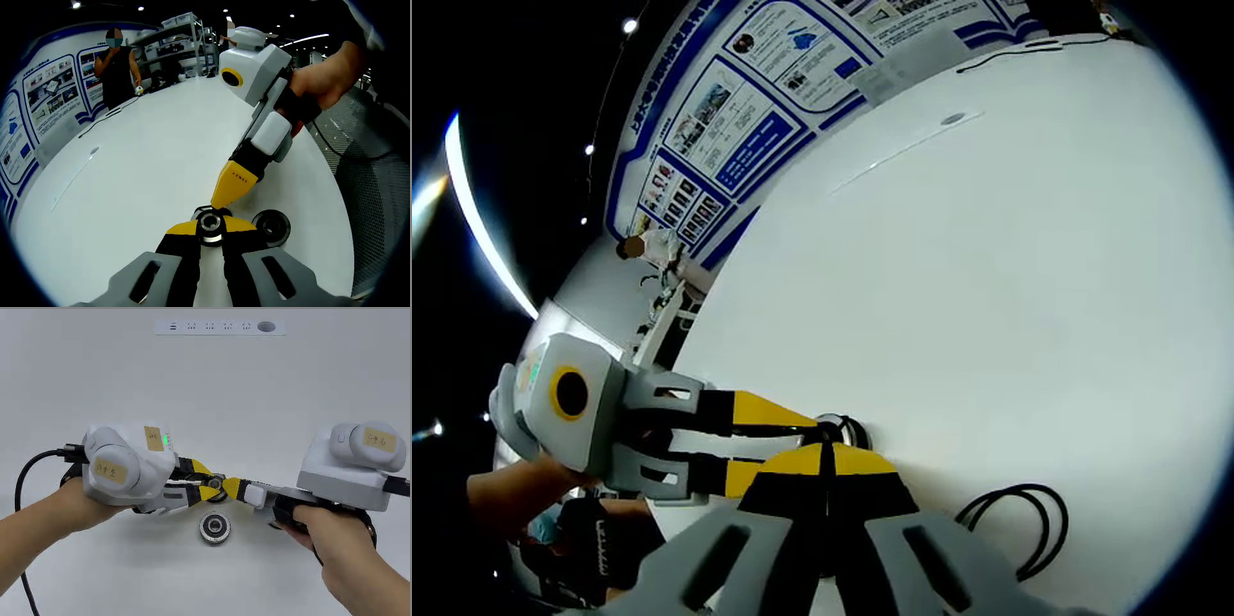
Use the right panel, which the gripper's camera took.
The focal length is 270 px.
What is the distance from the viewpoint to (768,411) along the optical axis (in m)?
0.14

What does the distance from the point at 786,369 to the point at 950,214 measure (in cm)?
19.2

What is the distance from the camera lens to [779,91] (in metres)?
1.51

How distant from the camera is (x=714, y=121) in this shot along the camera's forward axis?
1751mm

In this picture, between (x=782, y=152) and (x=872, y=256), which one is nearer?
(x=872, y=256)

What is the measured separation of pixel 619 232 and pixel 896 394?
4.67 meters

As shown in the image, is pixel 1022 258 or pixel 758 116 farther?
pixel 758 116

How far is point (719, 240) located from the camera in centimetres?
306.9

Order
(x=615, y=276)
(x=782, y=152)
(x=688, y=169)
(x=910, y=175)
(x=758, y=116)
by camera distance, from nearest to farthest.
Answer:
(x=910, y=175), (x=758, y=116), (x=782, y=152), (x=688, y=169), (x=615, y=276)

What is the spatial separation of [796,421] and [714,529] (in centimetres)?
9.0

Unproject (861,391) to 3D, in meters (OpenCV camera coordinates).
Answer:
(0.021, 0.045, 0.164)

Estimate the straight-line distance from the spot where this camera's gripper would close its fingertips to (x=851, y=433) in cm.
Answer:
0.9

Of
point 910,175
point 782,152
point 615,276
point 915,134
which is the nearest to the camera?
point 910,175

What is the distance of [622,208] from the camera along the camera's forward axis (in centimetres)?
271.5

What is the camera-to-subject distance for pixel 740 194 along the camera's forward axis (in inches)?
96.72

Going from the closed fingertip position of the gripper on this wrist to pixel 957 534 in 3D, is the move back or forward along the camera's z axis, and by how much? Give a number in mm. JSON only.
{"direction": "back", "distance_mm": 78}

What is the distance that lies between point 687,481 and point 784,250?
37.1 cm

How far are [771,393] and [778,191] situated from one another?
77.9 centimetres

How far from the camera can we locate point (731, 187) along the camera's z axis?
2394 millimetres

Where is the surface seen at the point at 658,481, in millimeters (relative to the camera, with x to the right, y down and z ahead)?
(-93, 89, 107)

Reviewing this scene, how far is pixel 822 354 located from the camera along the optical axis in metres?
0.21

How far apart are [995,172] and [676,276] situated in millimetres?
2230

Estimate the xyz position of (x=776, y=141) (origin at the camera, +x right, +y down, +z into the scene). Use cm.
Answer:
(-44.4, -149.5, 192.1)

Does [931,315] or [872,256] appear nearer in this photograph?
[931,315]

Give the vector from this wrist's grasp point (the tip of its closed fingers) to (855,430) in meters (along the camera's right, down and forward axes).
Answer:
(0.009, -0.005, 0.005)

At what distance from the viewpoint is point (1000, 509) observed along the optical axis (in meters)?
0.07

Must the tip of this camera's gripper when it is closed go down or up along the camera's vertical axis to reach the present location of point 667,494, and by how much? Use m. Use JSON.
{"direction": "down", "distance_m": 0.031}
